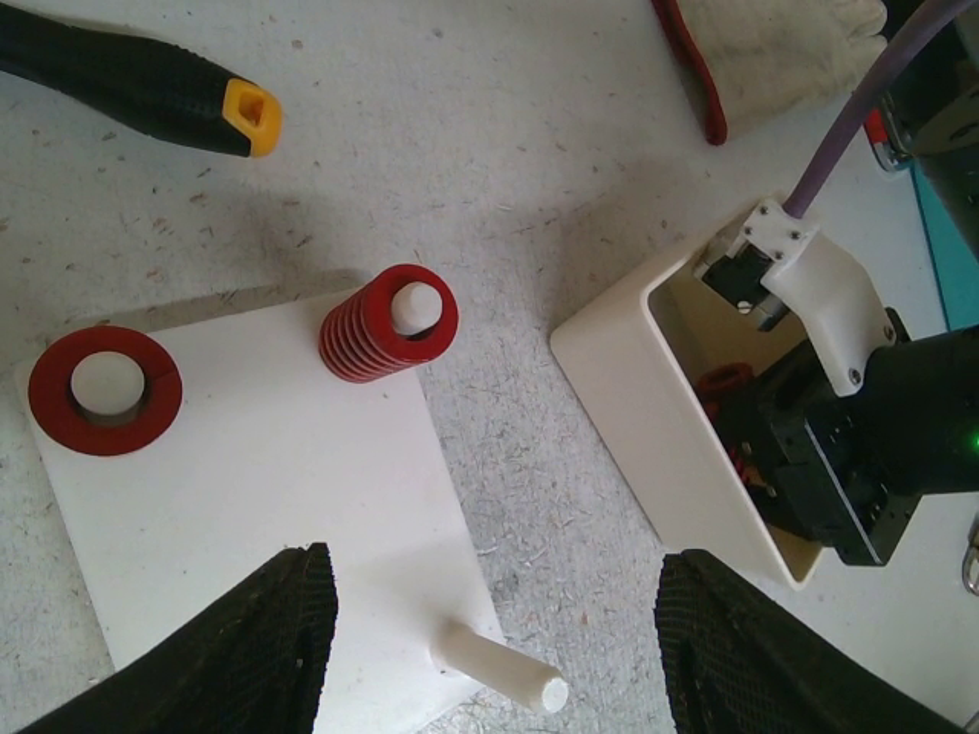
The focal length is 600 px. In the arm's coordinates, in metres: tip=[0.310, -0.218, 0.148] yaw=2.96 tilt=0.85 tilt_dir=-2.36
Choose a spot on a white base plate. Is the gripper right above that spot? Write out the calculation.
White base plate: at (260, 474)
Going straight down, the gripper lands at: (293, 544)
Offset right in the picture ≈ -0.016 m
Offset up in the picture ≈ 0.024 m
Picture right, in the arm's axes = (cos(yaw), sin(yaw)) = (cos(2.96), sin(2.96)) = (-0.984, 0.181)
Picture up, in the arm's axes = (-sin(yaw), cos(yaw)) = (-0.181, -0.984)
Move = offset right × picture right + offset up × picture up = -0.016 × (-0.984, 0.181) + 0.024 × (-0.181, -0.984) = (0.011, -0.027) m
Goal = tip + move = (0.310, -0.218) + (0.011, -0.027) = (0.321, -0.245) m
Distance to move = √(0.011² + (-0.027)²) = 0.029 m
Lined up (within 0.02 m)? 0.029 ≥ 0.02, so no
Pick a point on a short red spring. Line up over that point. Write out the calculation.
Short red spring: at (104, 389)
Going straight down, the gripper lands at: (293, 544)
Offset right in the picture ≈ -0.060 m
Offset up in the picture ≈ 0.038 m
Picture right, in the arm's axes = (cos(yaw), sin(yaw)) = (cos(2.96), sin(2.96)) = (-0.984, 0.181)
Picture up, in the arm's axes = (-sin(yaw), cos(yaw)) = (-0.181, -0.984)
Move = offset right × picture right + offset up × picture up = -0.060 × (-0.984, 0.181) + 0.038 × (-0.181, -0.984) = (0.052, -0.048) m
Goal = tip + move = (0.310, -0.218) + (0.052, -0.048) = (0.362, -0.266) m
Distance to move = √(0.052² + (-0.048)²) = 0.071 m
Lined up before moving (within 0.02 m)? 0.071 ≥ 0.02, so no
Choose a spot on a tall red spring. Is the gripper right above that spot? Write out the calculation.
Tall red spring: at (389, 324)
Going straight down, the gripper lands at: (293, 544)
Offset right in the picture ≈ 0.007 m
Offset up in the picture ≈ 0.064 m
Picture right, in the arm's axes = (cos(yaw), sin(yaw)) = (cos(2.96), sin(2.96)) = (-0.984, 0.181)
Picture up, in the arm's axes = (-sin(yaw), cos(yaw)) = (-0.181, -0.984)
Move = offset right × picture right + offset up × picture up = 0.007 × (-0.984, 0.181) + 0.064 × (-0.181, -0.984) = (-0.018, -0.062) m
Goal = tip + move = (0.310, -0.218) + (-0.018, -0.062) = (0.292, -0.280) m
Distance to move = √((-0.018)² + (-0.062)²) = 0.065 m
Lined up (within 0.02 m)? 0.065 ≥ 0.02, so no
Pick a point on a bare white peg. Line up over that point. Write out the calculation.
Bare white peg: at (500, 667)
Going straight down, the gripper lands at: (293, 544)
Offset right in the picture ≈ 0.052 m
Offset up in the picture ≈ -0.036 m
Picture right, in the arm's axes = (cos(yaw), sin(yaw)) = (cos(2.96), sin(2.96)) = (-0.984, 0.181)
Picture up, in the arm's axes = (-sin(yaw), cos(yaw)) = (-0.181, -0.984)
Move = offset right × picture right + offset up × picture up = 0.052 × (-0.984, 0.181) + (-0.036) × (-0.181, -0.984) = (-0.045, 0.045) m
Goal = tip + move = (0.310, -0.218) + (-0.045, 0.045) = (0.265, -0.173) m
Distance to move = √((-0.045)² + 0.045²) = 0.064 m
Lined up before moving (within 0.02 m)? 0.064 ≥ 0.02, so no
